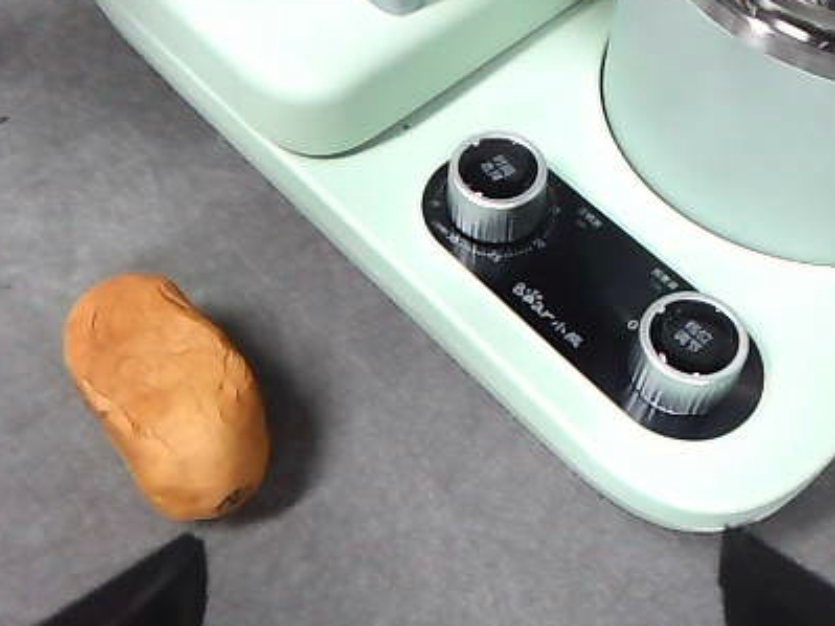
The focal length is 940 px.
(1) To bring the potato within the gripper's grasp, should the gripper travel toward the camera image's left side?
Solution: yes
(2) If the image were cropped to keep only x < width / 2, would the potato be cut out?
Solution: no
